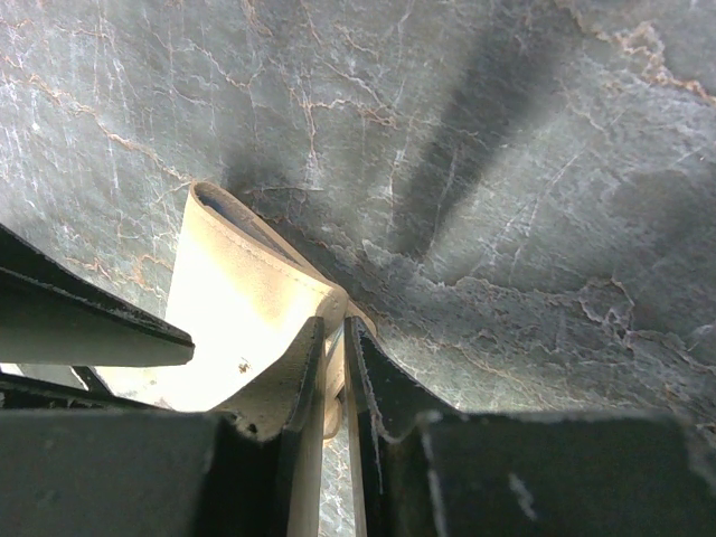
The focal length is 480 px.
farther object (the spot at x=479, y=281 | the spot at x=116, y=71): the spot at x=116, y=71
the spot at x=299, y=74-the spot at x=484, y=82 closer to camera: the spot at x=484, y=82
the spot at x=537, y=229 depth value: 4.3 in
the spot at x=299, y=74 to the spot at x=116, y=71 straight line: 3.9 in
measured depth of the spot at x=283, y=172: 6.0 in
the spot at x=603, y=367 camera range: 4.4 in
